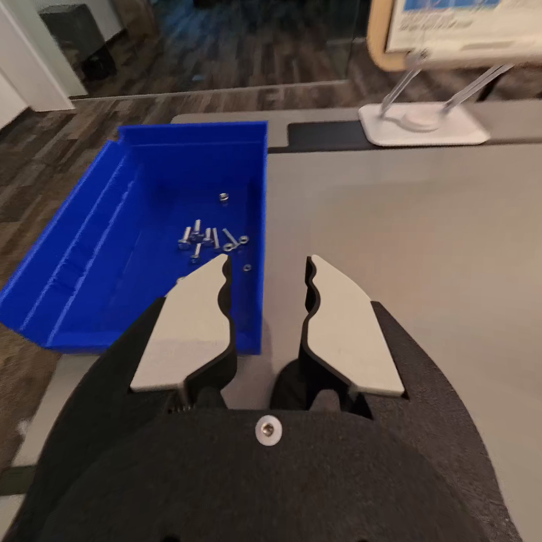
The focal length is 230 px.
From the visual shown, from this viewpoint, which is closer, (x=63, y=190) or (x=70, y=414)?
(x=70, y=414)

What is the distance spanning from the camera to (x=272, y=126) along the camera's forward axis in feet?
1.658

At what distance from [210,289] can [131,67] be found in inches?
166.73

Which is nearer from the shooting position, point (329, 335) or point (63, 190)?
point (329, 335)

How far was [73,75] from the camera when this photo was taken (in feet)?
7.791

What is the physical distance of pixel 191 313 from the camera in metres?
0.084

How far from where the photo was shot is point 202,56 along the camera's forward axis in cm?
299.4

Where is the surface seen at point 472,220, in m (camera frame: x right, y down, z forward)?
(0.300, -0.075, 0.338)

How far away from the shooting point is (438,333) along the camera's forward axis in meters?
0.253

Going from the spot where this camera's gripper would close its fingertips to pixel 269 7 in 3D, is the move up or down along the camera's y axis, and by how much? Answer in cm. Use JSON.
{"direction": "up", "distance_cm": 483.2}

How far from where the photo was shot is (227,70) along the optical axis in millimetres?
2690

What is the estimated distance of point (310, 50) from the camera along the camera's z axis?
289.5 cm

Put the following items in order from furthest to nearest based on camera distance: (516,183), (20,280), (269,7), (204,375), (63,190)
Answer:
(269,7) > (63,190) > (516,183) > (20,280) > (204,375)

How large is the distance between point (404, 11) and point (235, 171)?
0.309 meters

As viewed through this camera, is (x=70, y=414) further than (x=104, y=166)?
No

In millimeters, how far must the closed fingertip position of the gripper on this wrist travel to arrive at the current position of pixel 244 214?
234

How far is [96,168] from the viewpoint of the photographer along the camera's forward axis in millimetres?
277

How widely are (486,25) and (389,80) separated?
8.890 feet

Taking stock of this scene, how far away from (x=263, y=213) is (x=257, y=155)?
178 millimetres

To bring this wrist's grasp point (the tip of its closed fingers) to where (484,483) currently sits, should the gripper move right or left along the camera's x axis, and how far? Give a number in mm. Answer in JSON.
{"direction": "right", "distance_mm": 44}

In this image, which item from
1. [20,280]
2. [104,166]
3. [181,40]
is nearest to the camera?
[20,280]

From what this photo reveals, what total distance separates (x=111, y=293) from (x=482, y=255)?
0.487 meters

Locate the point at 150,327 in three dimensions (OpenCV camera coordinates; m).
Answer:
(-0.042, 0.019, 0.078)

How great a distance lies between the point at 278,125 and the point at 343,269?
393 mm

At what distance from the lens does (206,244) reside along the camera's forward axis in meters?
0.325

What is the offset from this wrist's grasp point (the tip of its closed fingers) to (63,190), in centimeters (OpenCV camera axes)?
(-146.6, -56.2, 146.3)

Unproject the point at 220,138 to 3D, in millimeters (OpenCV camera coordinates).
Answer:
(-73, -191, 328)
